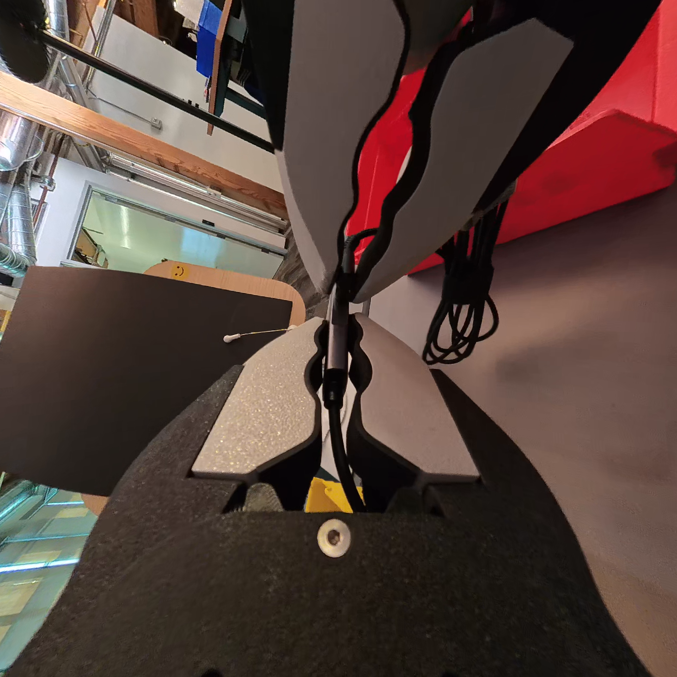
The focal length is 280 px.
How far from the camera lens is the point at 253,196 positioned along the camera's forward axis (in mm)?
2770

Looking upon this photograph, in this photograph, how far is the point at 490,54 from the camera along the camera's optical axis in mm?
68

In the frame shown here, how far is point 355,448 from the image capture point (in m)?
0.076

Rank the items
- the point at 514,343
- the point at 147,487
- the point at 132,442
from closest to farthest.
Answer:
the point at 147,487, the point at 514,343, the point at 132,442

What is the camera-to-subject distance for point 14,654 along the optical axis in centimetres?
264.5

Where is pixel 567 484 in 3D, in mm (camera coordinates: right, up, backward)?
(165, -105, -204)

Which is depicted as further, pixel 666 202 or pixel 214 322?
pixel 214 322

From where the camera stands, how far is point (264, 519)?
0.169 feet

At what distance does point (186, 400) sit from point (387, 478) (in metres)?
0.379

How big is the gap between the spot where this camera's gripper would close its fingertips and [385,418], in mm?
75

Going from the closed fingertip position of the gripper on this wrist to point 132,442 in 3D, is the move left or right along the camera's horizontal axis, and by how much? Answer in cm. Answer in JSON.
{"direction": "left", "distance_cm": 26.4}

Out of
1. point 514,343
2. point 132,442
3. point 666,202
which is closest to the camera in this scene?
point 666,202

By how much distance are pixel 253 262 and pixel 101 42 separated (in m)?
3.343

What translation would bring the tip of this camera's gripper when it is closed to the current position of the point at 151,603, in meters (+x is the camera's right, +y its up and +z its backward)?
(-0.026, -0.048, 0.102)

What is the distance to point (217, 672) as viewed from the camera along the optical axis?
36 millimetres

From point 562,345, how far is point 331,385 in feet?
0.720

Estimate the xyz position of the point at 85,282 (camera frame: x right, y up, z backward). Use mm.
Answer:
(-364, 80, -408)

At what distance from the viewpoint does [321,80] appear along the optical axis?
0.071 metres

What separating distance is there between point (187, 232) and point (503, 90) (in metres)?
4.628

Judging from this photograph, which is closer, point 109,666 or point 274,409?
point 109,666

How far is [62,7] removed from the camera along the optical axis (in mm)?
2685

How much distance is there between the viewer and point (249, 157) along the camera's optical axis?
4753 millimetres

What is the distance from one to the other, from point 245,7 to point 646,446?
276 mm

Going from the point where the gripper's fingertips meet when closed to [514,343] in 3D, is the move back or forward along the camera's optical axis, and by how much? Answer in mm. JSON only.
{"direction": "forward", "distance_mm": 116}

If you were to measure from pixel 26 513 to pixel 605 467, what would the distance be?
7512 mm

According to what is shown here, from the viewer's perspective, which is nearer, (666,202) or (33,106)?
(666,202)

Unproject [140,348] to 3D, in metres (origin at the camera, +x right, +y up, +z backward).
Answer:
(-0.270, -0.014, -0.387)
